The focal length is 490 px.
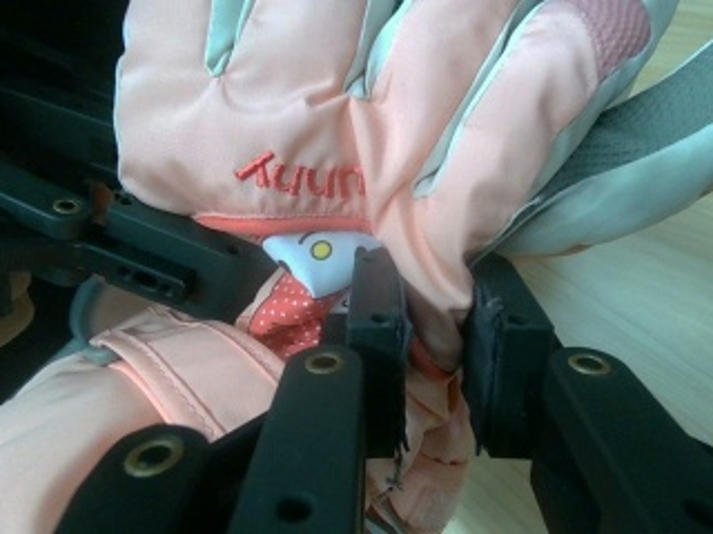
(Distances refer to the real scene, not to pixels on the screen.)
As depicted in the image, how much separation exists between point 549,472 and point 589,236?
0.148ft

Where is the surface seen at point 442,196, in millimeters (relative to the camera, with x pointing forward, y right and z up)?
(87, 16, 13)

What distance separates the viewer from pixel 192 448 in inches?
2.24

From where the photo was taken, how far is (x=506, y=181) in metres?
0.08

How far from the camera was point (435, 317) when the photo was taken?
0.09 m

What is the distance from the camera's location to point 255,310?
0.10m

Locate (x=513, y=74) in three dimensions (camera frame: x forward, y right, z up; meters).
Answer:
(0.079, 0.026, 0.032)

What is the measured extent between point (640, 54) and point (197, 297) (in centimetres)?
9.3

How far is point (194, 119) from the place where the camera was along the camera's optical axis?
91 millimetres

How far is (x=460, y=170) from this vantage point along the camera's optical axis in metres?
0.08

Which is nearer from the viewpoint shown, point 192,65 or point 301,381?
point 301,381

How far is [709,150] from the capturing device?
0.08 m

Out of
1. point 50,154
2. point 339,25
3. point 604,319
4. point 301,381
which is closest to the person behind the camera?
point 301,381

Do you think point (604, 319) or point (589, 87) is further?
point (604, 319)

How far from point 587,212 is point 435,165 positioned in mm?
29

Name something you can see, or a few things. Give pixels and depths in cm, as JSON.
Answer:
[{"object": "glove", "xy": [397, 143], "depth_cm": 8.8}]

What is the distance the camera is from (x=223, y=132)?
3.59 inches

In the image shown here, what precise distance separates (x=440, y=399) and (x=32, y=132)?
0.381 feet
